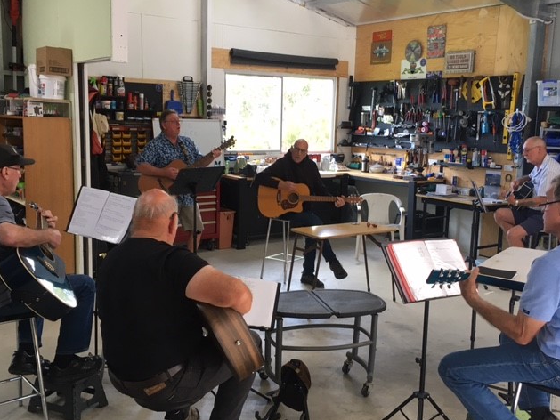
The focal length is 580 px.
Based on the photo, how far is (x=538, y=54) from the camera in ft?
20.4

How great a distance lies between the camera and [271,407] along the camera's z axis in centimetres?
321

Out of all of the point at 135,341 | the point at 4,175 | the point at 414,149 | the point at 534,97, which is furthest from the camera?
the point at 414,149

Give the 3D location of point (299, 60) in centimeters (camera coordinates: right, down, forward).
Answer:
(27, -203, 790)

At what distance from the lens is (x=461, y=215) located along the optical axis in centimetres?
727

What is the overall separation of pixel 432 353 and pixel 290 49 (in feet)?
16.7

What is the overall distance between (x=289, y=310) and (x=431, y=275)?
1006 mm

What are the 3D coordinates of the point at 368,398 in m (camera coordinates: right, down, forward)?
(0.51, 1.09, 3.36)

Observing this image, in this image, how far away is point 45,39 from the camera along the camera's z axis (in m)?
5.51

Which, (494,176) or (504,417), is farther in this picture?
(494,176)

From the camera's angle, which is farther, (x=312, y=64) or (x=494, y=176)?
(x=312, y=64)

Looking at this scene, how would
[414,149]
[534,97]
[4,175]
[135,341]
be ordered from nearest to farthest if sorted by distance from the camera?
1. [135,341]
2. [4,175]
3. [534,97]
4. [414,149]

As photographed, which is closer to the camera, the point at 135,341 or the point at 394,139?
the point at 135,341

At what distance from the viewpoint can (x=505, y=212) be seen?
5689 mm

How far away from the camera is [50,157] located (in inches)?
196

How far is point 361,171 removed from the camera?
319 inches

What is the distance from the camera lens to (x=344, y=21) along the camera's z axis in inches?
326

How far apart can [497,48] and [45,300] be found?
228 inches

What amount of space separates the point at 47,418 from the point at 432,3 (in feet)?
20.1

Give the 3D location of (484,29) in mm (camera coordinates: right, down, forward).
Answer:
(2378, -2094, 6775)

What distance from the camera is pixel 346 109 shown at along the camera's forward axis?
336 inches

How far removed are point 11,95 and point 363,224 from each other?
3413mm

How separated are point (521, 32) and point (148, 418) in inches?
222
